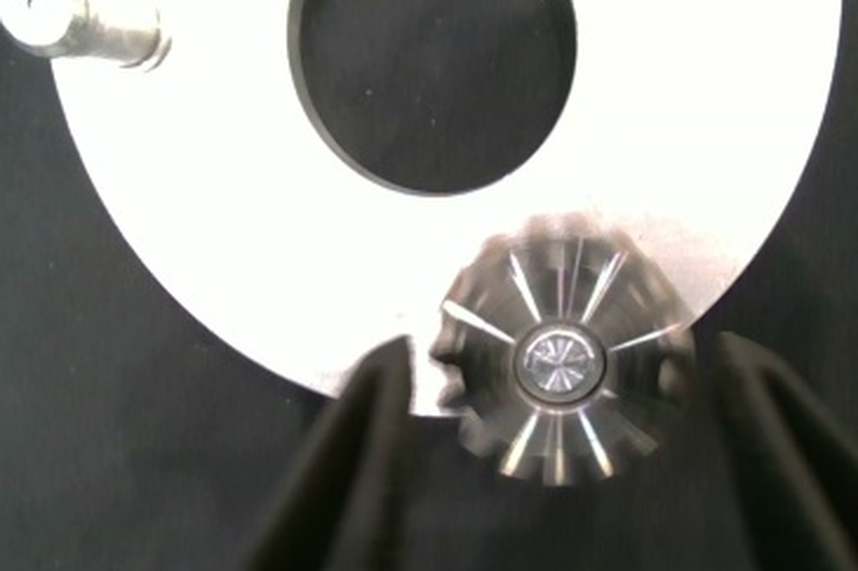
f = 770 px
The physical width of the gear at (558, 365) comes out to 4.1 cm.
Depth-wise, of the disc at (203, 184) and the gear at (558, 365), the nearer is the gear.
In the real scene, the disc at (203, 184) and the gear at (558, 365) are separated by 7.8 cm, point to point.
